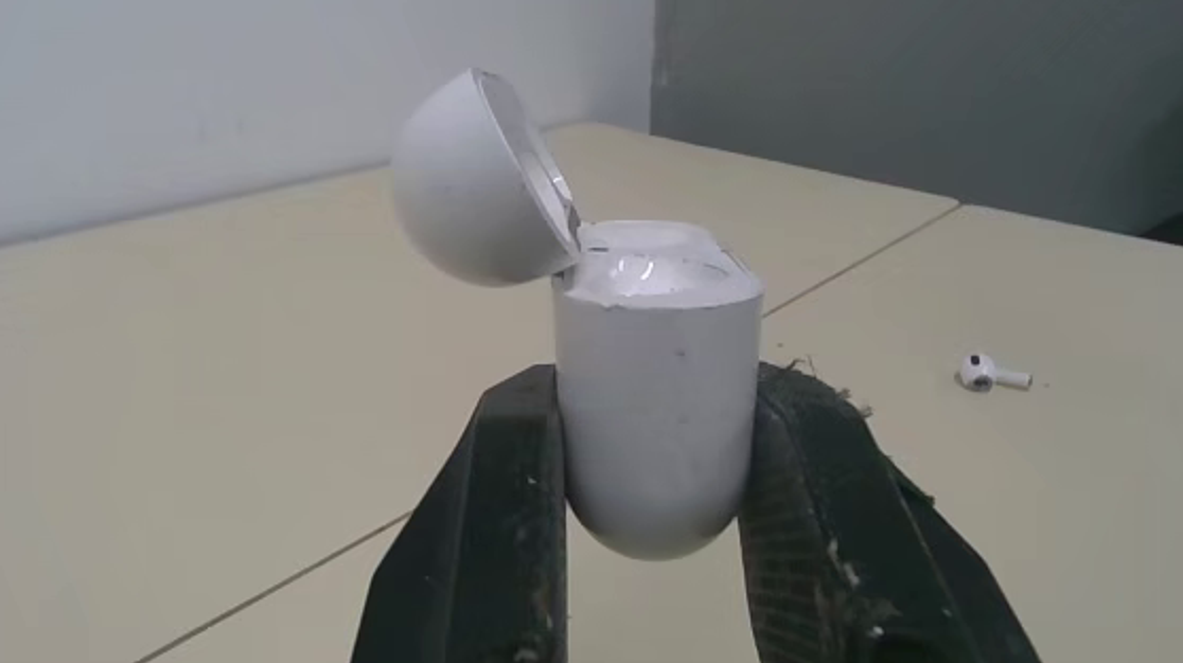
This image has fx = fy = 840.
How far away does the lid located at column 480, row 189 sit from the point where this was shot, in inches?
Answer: It's 2.9 in away.
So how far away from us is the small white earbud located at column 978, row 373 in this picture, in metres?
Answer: Estimated at 0.347 m.
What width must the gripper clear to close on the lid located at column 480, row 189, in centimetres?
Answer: Approximately 1.5 cm.
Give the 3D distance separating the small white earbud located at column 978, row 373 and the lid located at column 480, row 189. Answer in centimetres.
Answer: Estimated: 32.6 cm.
